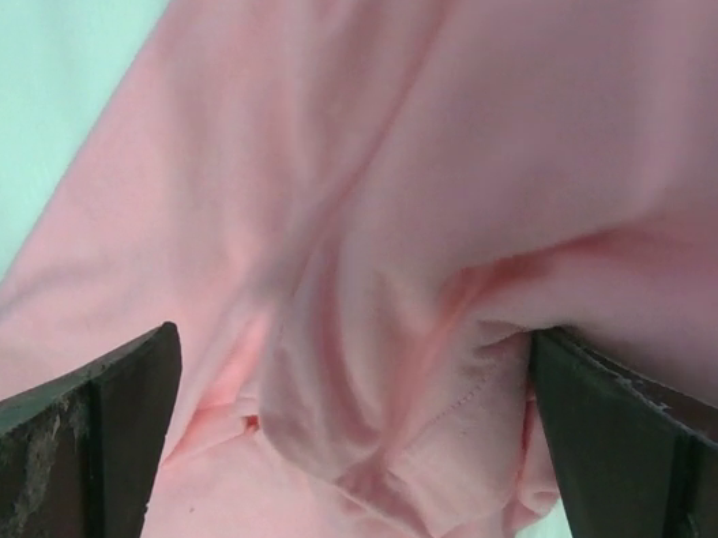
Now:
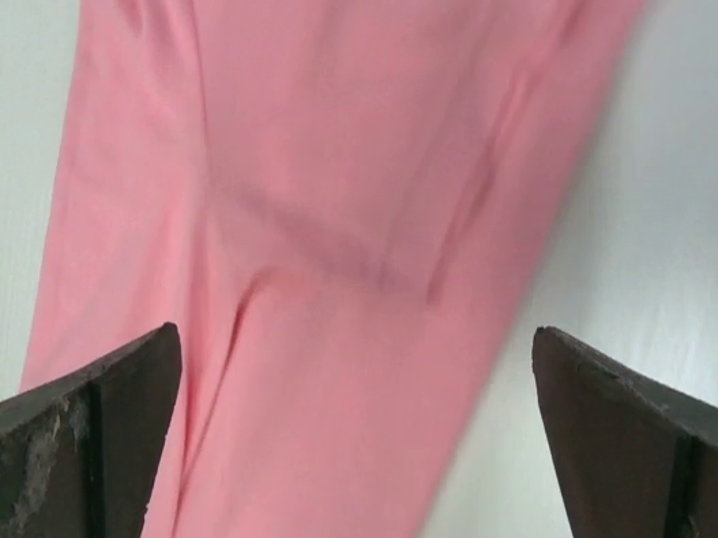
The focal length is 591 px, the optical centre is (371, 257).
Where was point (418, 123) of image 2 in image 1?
out of view
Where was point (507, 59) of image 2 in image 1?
out of view
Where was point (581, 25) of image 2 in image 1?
out of view
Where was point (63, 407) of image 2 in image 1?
on the gripper
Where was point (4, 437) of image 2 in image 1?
on the gripper
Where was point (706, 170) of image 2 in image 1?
out of view
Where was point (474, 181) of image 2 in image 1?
out of view
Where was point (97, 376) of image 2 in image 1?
on the gripper
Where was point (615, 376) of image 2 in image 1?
on the gripper
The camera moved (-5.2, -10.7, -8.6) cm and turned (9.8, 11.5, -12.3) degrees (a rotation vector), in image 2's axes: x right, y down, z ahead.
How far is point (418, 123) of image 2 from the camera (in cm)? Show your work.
Same point in image 1: out of view, so can't triangulate
Depth by eye ~ 22.1 cm
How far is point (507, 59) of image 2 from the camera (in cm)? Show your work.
Same point in image 1: out of view, so can't triangulate
Depth by eye ~ 20.9 cm
